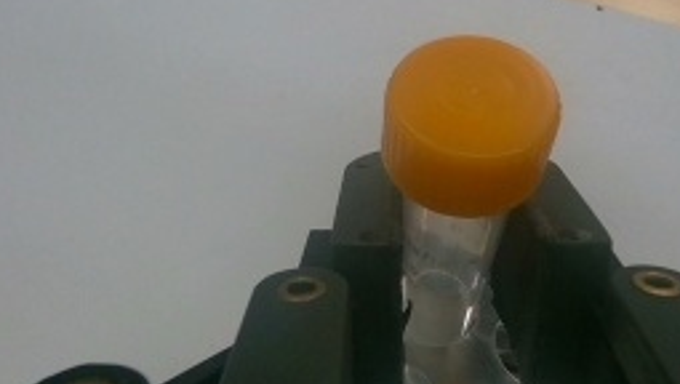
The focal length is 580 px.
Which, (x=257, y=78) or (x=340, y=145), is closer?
(x=340, y=145)

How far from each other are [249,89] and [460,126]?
21.8 cm

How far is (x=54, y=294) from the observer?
8.41 inches

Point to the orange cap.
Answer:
(473, 124)

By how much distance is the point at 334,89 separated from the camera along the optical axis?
266mm

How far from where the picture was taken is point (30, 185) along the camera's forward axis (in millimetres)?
243

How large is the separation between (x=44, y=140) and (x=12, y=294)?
2.82 inches

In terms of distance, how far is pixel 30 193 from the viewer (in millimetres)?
240

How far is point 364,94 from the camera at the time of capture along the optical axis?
0.864 ft

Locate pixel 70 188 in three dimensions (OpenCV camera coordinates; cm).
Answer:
(-10.5, -0.1, 24.1)

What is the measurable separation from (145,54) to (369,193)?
0.236m

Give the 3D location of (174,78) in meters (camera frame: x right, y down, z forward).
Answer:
(-0.074, -0.051, 0.274)

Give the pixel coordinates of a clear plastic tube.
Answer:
[446, 249]

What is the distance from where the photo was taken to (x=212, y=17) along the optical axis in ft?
0.979

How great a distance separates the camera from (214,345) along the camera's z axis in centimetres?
19.9

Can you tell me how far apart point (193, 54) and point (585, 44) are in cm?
19.0

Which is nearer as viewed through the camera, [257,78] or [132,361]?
[132,361]

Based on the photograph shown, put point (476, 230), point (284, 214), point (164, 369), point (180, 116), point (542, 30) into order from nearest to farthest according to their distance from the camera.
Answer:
point (476, 230), point (164, 369), point (284, 214), point (180, 116), point (542, 30)

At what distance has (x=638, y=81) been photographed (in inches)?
10.27
